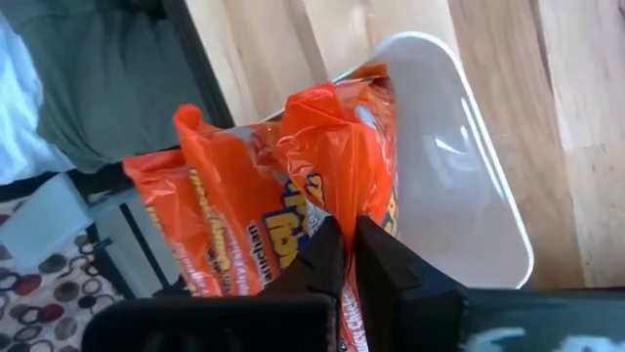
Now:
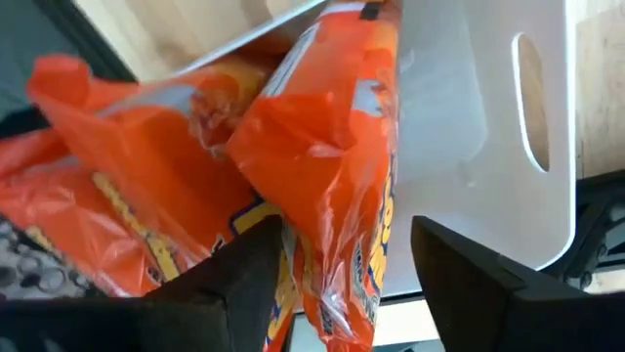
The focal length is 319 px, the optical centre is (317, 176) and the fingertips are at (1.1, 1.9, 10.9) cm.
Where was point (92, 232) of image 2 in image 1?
[180, 213]
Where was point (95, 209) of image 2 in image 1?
[186, 202]
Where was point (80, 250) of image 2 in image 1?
[171, 224]
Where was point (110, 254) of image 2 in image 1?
[187, 231]
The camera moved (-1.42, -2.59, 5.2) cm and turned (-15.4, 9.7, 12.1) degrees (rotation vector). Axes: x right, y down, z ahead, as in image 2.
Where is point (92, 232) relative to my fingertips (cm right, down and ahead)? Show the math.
In image 1: (180, 213)
Lens distortion: small
Corrected for the turn = (180, 213) rotated by (15.4, -9.7, -12.1) degrees = (115, 163)
Parallax in y = 163 - 232 = -69 px
Pixels from centre = 163 - 176 = -13 px
Depth = (focal length * move down - pixels from centre * move ahead) / parallax = (319 * (-2.59) - (-13) * 5.2) / (-69) = (-826.21 - (-67.6)) / (-69) = -758.61 / (-69) = 11.0 cm
Right of the camera ~ -7.9 cm
Down from the camera ~ 2.0 cm
Offset = (right, down, depth) - fingertips = (-7.9, 2.0, 11.0) - (1.1, 1.9, 10.9) = (-9.0, 0.1, 0.1) cm
Between the fingers? no
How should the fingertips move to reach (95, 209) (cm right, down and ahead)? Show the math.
In image 1: (186, 202)
Lens distortion: small
Corrected for the turn = (186, 202) rotated by (15.4, -9.7, -12.1) degrees = (117, 150)
Parallax in y = 150 - 209 = -59 px
Pixels from centre = 150 - 176 = -26 px
Depth = (focal length * move down - pixels from centre * move ahead) / parallax = (319 * (-2.59) - (-26) * 5.2) / (-59) = (-826.21 - (-135.2)) / (-59) = -691.01 / (-59) = 11.7 cm
Right of the camera ~ -8.3 cm
Down from the camera ~ 1.2 cm
Offset = (right, down, depth) - fingertips = (-8.3, 1.2, 11.7) - (1.1, 1.9, 10.9) = (-9.4, -0.7, 0.8) cm
Between the fingers? no
